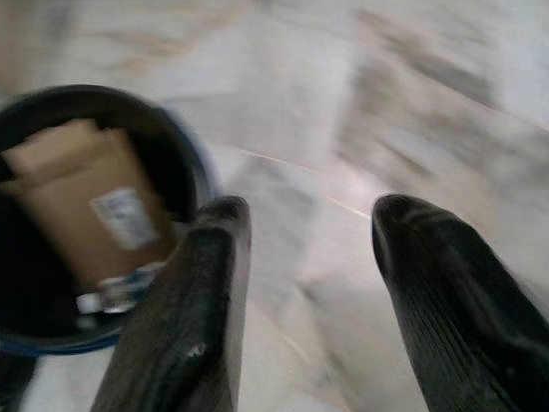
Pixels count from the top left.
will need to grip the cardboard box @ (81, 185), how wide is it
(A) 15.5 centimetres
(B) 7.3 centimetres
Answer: (A) 15.5 centimetres
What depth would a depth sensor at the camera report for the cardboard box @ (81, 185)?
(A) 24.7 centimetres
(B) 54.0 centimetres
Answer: (B) 54.0 centimetres
